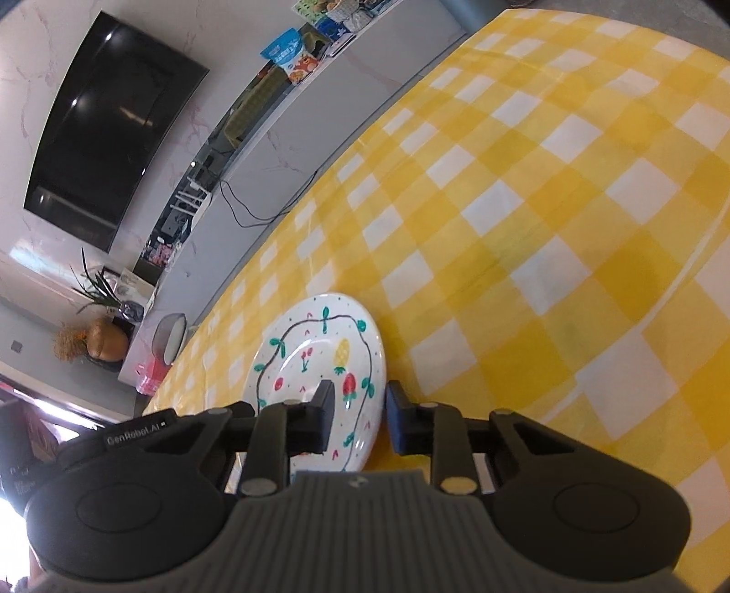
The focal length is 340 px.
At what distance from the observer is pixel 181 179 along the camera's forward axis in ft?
5.201

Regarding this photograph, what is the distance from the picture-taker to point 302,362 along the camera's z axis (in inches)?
9.15

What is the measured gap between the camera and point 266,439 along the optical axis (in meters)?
0.073

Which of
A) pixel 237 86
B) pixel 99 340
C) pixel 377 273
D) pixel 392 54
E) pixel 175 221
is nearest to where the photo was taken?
pixel 377 273

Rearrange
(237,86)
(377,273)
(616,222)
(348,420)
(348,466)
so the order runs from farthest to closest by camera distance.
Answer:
(237,86) → (377,273) → (348,420) → (348,466) → (616,222)

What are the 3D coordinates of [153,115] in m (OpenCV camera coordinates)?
(-0.995, -0.917, 1.228)

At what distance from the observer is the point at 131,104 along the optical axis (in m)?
1.140

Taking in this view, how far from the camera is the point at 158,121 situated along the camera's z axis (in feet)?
4.125

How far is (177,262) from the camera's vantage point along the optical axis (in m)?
1.659

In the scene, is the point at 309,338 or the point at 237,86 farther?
the point at 237,86

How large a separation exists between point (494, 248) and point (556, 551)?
0.150 metres

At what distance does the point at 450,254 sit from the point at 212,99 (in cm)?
170.4

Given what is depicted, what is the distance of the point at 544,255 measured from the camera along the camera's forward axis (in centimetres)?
14.2

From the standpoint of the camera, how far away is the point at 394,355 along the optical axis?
18.5 cm

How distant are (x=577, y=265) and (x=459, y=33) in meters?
1.569

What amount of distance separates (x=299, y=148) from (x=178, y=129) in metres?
0.680

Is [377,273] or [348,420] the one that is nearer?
[348,420]

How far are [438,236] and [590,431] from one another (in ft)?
0.447

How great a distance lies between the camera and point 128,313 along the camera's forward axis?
6.255ft

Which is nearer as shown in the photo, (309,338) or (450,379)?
(450,379)

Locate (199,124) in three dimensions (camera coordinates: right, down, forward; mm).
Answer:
(-811, -918, 1411)

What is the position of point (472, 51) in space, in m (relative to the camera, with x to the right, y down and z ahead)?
(0.111, -0.252, 0.255)

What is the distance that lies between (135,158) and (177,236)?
1.846 ft
